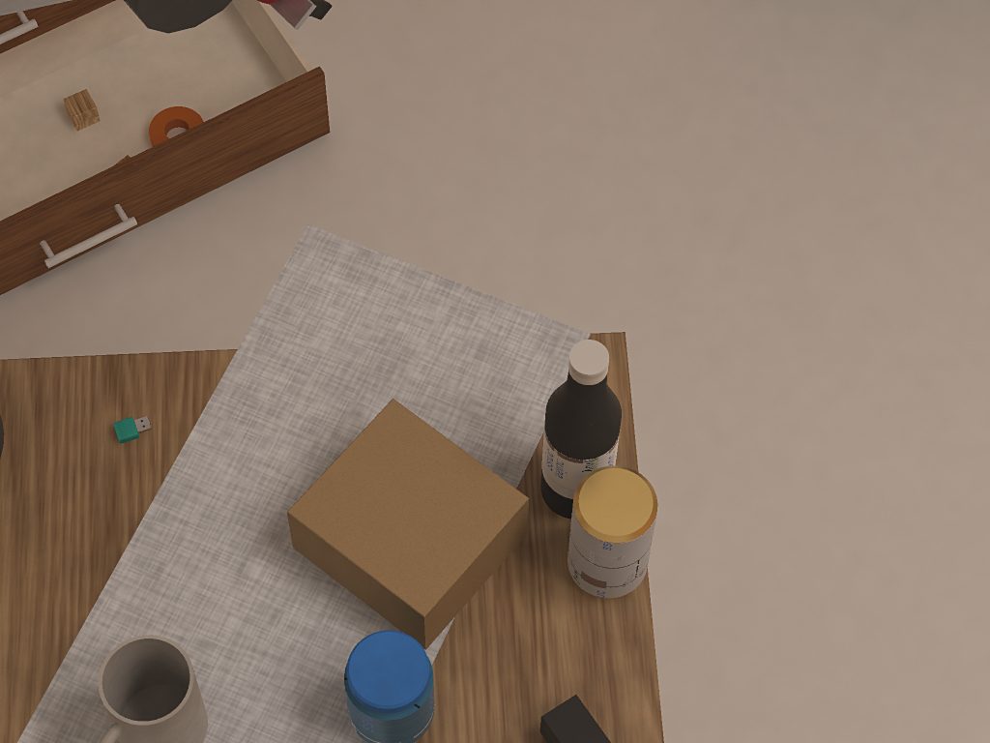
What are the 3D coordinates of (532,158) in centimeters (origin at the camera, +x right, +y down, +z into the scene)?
(4.8, -27.5, 293.8)

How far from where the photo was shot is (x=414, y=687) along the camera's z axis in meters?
1.732

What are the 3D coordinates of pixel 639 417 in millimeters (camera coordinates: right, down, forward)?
(175, 56, 2765)

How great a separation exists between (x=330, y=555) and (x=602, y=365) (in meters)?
0.289

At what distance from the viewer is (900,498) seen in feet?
8.920

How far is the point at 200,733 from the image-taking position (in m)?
1.790

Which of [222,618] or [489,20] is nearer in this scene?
[222,618]

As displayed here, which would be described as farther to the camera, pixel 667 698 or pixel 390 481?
pixel 667 698

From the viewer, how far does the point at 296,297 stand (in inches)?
78.65

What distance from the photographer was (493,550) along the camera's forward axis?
72.30 inches

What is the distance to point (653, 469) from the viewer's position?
8.966 ft

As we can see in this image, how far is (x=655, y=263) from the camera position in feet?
9.404

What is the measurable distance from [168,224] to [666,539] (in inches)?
29.54

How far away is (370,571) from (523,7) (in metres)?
1.413

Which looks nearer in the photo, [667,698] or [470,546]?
[470,546]

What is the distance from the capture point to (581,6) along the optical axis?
3.051m

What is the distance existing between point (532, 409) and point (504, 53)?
1.157 m
